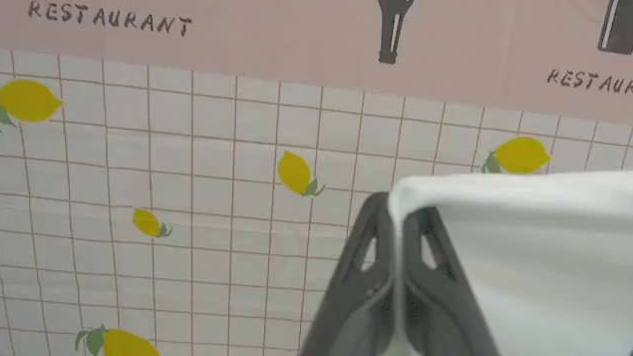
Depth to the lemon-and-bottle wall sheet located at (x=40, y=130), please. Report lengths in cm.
61.1 cm

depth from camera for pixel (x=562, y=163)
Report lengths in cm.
59.8 cm

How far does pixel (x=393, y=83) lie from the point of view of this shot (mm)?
576 mm

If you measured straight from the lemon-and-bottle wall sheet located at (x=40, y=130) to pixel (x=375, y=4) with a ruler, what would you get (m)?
0.418 m

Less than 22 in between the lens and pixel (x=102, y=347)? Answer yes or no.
No

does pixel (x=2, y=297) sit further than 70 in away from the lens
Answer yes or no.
No

